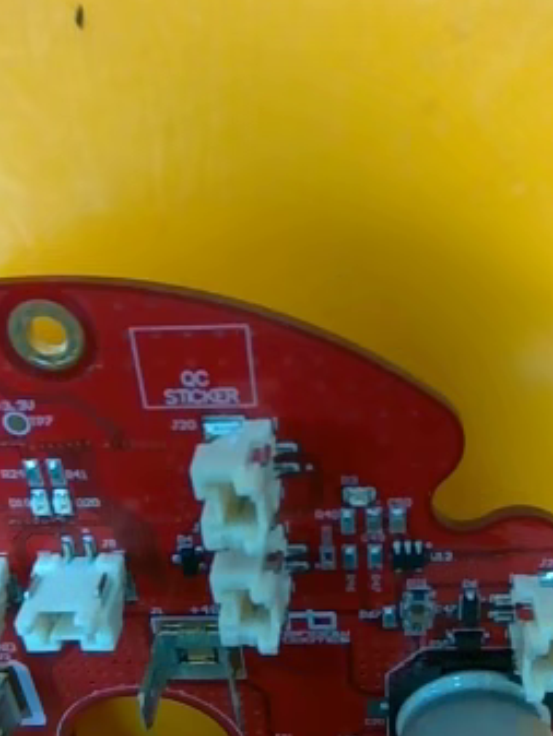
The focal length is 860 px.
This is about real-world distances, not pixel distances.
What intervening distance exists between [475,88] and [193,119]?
0.03 meters

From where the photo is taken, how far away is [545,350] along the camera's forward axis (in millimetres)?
84

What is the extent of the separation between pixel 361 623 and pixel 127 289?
0.04m

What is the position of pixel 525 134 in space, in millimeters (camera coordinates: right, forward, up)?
(22, 78, 21)

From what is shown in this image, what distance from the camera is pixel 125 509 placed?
8.2 cm

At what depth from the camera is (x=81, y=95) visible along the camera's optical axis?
3.33 inches

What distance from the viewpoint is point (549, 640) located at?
0.254 feet

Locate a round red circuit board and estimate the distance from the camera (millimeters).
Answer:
(180,509), 81 millimeters

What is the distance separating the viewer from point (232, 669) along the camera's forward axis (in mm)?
88

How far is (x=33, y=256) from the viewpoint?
9.1 centimetres

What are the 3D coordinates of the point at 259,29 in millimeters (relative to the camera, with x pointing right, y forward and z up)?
(-1, 80, 30)

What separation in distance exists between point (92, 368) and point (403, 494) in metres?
0.03

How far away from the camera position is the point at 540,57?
0.08 m

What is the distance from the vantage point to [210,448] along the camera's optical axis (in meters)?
0.07

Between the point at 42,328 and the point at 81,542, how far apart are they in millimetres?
22
